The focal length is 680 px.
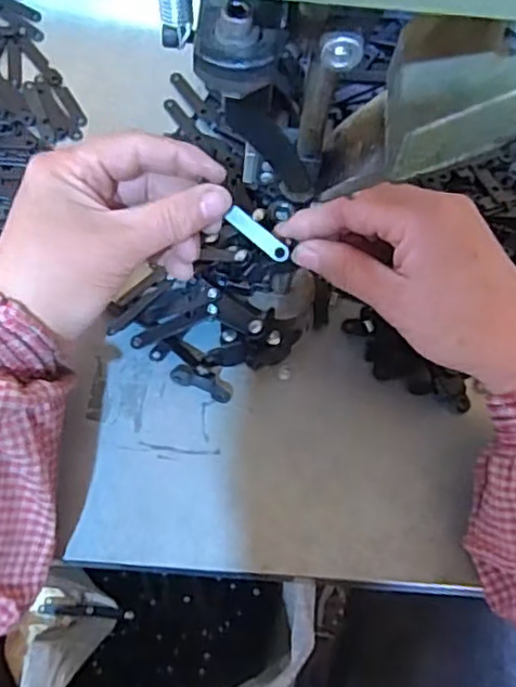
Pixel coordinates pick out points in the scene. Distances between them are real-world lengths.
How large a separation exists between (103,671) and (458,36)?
0.670m

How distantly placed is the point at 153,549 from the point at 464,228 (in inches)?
8.37

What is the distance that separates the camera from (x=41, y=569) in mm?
302

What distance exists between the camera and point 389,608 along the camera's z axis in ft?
1.842

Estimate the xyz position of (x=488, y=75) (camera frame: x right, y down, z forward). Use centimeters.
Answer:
(6.9, -8.0, 20.5)

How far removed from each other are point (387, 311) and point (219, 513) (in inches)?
5.15

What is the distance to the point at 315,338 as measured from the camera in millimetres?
387

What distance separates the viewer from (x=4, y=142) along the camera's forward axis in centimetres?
42.1

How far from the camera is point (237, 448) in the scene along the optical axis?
1.168 ft

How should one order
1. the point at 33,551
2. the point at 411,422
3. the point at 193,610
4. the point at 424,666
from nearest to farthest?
the point at 33,551
the point at 411,422
the point at 424,666
the point at 193,610

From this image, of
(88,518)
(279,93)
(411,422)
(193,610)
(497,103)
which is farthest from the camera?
(193,610)

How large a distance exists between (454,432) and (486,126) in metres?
0.205

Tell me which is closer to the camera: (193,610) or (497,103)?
(497,103)

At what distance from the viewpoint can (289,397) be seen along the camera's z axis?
0.372 metres

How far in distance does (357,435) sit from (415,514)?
0.050 m

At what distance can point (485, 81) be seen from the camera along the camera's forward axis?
0.675 feet

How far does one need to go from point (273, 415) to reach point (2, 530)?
5.80 inches

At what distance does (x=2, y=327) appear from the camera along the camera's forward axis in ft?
0.927

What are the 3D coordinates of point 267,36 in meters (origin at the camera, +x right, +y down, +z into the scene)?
(0.003, -0.091, 0.200)

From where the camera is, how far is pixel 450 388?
374mm

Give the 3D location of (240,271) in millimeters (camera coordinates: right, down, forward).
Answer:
(-10, -40, 376)

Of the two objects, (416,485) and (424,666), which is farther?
(424,666)

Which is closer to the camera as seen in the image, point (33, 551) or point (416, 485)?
point (33, 551)
